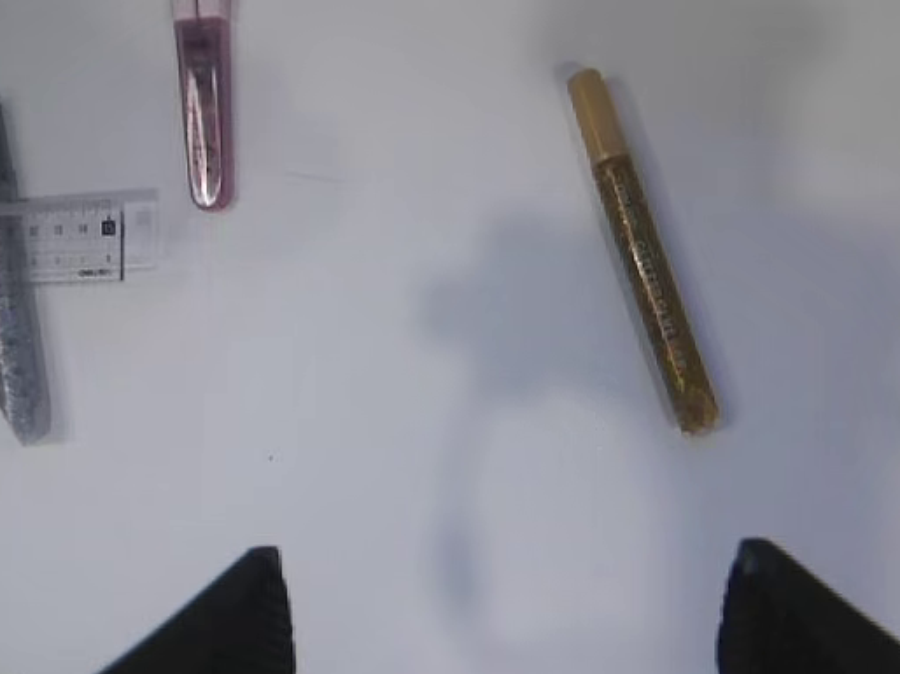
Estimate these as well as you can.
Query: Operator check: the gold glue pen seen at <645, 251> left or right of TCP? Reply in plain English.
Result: Measured against the claw, the gold glue pen seen at <645, 251> lies right.
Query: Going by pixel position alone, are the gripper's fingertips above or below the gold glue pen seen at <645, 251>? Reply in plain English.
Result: The gripper's fingertips appear below the gold glue pen seen at <645, 251> in the shot.
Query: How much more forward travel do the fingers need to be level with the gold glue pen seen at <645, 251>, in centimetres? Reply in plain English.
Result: Ignoring sideways offset, the gold glue pen seen at <645, 251> is ahead of the fingertips along the gripper's axis by 18.1 cm.
